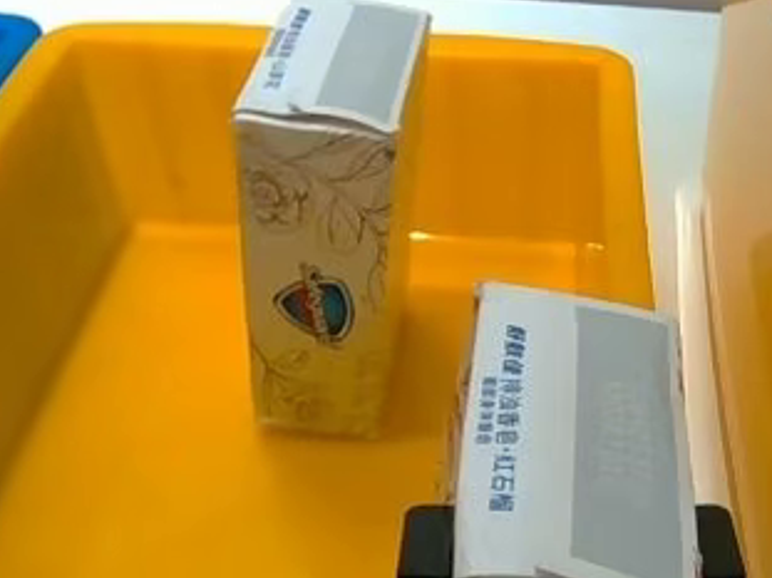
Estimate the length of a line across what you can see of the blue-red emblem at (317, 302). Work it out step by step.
True span ≈ 1.7 cm
Edges: (291, 286), (352, 324)
Span in pixels = √((352 − 291)² + (324 − 286)²) = 72 px
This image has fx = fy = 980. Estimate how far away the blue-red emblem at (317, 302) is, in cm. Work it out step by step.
Depth = focal length × true span / span in pixels = 980 × 1.7 / 72 = 23.1 cm
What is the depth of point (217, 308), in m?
0.300
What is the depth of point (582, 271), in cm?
31.9
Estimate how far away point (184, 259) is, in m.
0.315
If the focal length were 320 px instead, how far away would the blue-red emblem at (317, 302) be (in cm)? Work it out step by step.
Depth = focal length × true span / span in pixels = 320 × 1.7 / 72 = 7.6 cm
